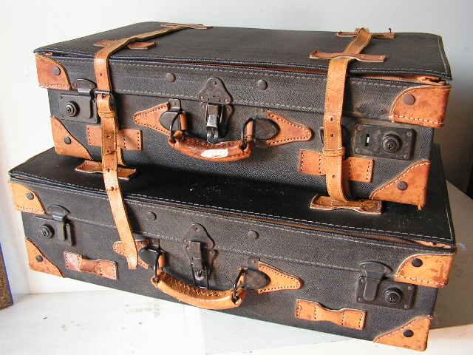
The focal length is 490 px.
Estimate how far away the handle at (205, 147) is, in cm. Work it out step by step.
Edge pixels: (168, 142), (253, 132)
Real size: about 12.4 cm
Apparent size = sqrt((253 - 168)^2 + (142 - 132)^2) = 86 px
Distance = focal length * real size / apparent size = 490 * 12.4 / 86 = 70.7 cm
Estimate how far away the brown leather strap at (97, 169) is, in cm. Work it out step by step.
Edge pixels: (78, 165), (133, 174)
Real size: about 8.7 cm
Apparent size = sqrt((133 - 78)^2 + (174 - 165)^2) = 56 px
Distance = focal length * real size / apparent size = 490 * 8.7 / 56 = 76.1 cm
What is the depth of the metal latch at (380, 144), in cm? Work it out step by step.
Edge pixels: (353, 138), (414, 145)
Real size: about 7.9 cm
Apparent size = sqrt((414 - 353)^2 + (145 - 138)^2) = 61 px
Distance = focal length * real size / apparent size = 490 * 7.9 / 61 = 63.5 cm
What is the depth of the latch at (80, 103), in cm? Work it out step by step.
Edge pixels: (78, 79), (78, 122)
Real size: about 6.7 cm
Apparent size = 122 - 79 = 43 px
Distance = focal length * real size / apparent size = 490 * 6.7 / 43 = 76.3 cm
